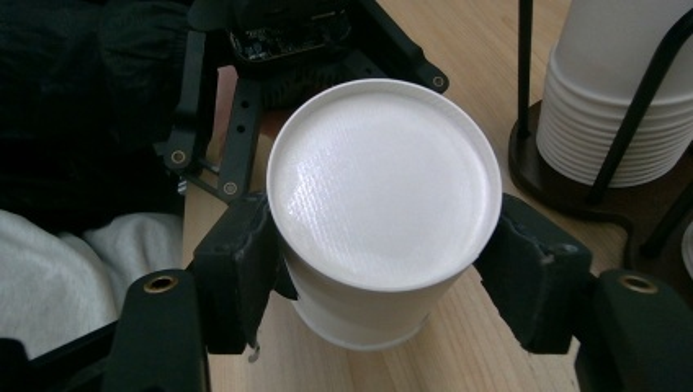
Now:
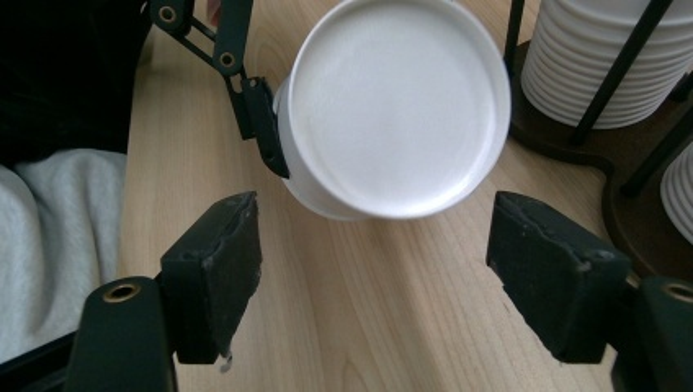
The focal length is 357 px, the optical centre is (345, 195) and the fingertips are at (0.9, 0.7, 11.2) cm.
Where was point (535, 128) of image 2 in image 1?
[552, 188]
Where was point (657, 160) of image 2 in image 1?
[676, 218]
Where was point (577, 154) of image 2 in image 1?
[595, 213]
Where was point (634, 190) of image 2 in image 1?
[655, 250]
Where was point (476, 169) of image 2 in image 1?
[476, 239]
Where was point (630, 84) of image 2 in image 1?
[637, 150]
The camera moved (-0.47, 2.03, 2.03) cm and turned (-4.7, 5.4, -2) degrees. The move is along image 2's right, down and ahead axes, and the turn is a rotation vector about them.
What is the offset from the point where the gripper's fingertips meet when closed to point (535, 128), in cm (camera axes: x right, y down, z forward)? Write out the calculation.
Match in image 1: (552, 188)
Lens distortion: small
Corrected for the turn = (552, 188) rotated by (4.7, -5.4, 2) degrees = (511, 166)
Disparity in y = 166 - 128 = 38 px
Pixels from centre = 166 - 195 = -29 px
Depth = (focal length · move down - pixels from centre · move ahead) / disparity = (357 · 2.03 - (-29) · 2.03) / 38 = (724.71 - (-58.87)) / 38 = 783.58 / 38 = 20.6 cm
Right of the camera = (x - centre x) · depth / focal length = (535 - 345) · 20.6 / 357 = 11.0 cm
Down from the camera = (y - centre y) · depth / focal length = (128 - 195) · 20.6 / 357 = -3.9 cm
Offset = (right, down, depth) - fingertips = (11.0, -3.9, 20.6) - (0.9, 0.7, 11.2) = (10.1, -4.6, 9.4) cm
Between the fingers? no
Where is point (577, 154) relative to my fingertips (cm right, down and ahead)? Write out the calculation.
Match in image 1: (595, 213)
Lens distortion: small
Corrected for the turn = (595, 213) rotated by (4.7, -5.4, 2) degrees = (547, 191)
Disparity in y = 191 - 154 = 37 px
Pixels from centre = 191 - 195 = -4 px
Depth = (focal length · move down - pixels from centre · move ahead) / disparity = (357 · 2.03 - (-4) · 2.03) / 37 = (724.71 - (-8.12)) / 37 = 732.83 / 37 = 19.8 cm
Right of the camera = (x - centre x) · depth / focal length = (577 - 345) · 19.8 / 357 = 12.9 cm
Down from the camera = (y - centre y) · depth / focal length = (154 - 195) · 19.8 / 357 = -2.3 cm
Offset = (right, down, depth) - fingertips = (12.9, -2.3, 19.8) - (0.9, 0.7, 11.2) = (12.0, -3.0, 8.6) cm
Between the fingers? no
